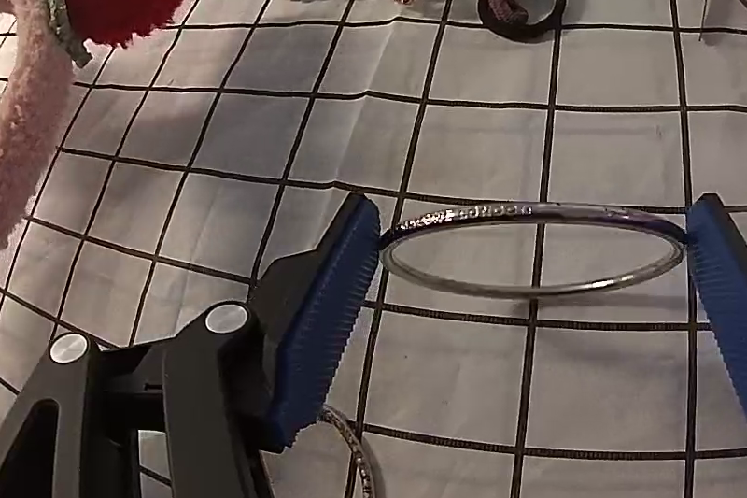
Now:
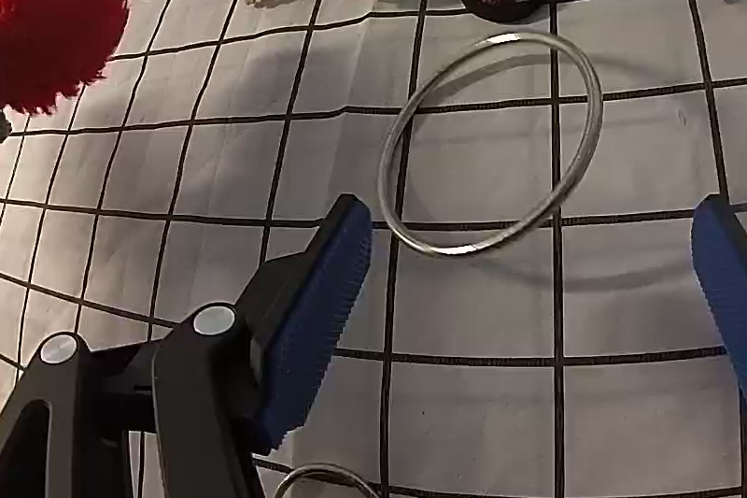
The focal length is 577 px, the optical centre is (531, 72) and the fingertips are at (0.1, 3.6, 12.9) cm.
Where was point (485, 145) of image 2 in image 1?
[486, 136]
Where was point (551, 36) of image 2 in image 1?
[553, 55]
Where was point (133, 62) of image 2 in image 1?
[167, 32]
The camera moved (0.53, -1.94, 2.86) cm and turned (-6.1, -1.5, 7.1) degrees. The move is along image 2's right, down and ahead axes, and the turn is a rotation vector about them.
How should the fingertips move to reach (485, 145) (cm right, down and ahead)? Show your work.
Match in image 1: (486, 136)
Lens distortion: small
With the camera's turn undone = (486, 136) rotated by (6.1, 1.5, -7.1) degrees = (506, 78)
Shift in y = 78 − 145 = -67 px
Pixels from centre = 78 − 72 = 6 px
Depth = (focal length × move down − pixels from centre × move ahead) / shift = (577 × (-1.94) − 6 × 2.86) / (-67) = (-1119.38 − 17.16) / (-67) = -1136.54 / (-67) = 17.0 cm
Right of the camera = (x − centre x) × depth / focal length = (485 − 531) × 17.0 / 577 = -1.4 cm
Down from the camera = (y − centre y) × depth / focal length = (145 − 72) × 17.0 / 577 = 2.2 cm
From the fingertips = (right, down, depth) − fingertips = (-1.4, 2.2, 17.0) − (0.1, 3.6, 12.9) = (-1.5, -1.4, 4.1) cm
Between the fingers? no
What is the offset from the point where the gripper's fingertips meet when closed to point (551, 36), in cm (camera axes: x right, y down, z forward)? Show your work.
Match in image 1: (553, 55)
Lens distortion: small
With the camera's turn undone = (553, 55) rotated by (6.1, 1.5, -7.1) degrees = (562, -10)
Shift in y = -10 − 36 = -46 px
Pixels from centre = -10 − 72 = -82 px
Depth = (focal length × move down − pixels from centre × move ahead) / shift = (577 × (-1.94) − (-82) × 2.86) / (-46) = (-1119.38 − (-234.52)) / (-46) = -884.86 / (-46) = 19.2 cm
Right of the camera = (x − centre x) × depth / focal length = (551 − 531) × 19.2 / 577 = 0.7 cm
Down from the camera = (y − centre y) × depth / focal length = (36 − 72) × 19.2 / 577 = -1.2 cm
From the fingertips = (right, down, depth) − fingertips = (0.7, -1.2, 19.2) − (0.1, 3.6, 12.9) = (0.6, -4.8, 6.3) cm
Between the fingers? no
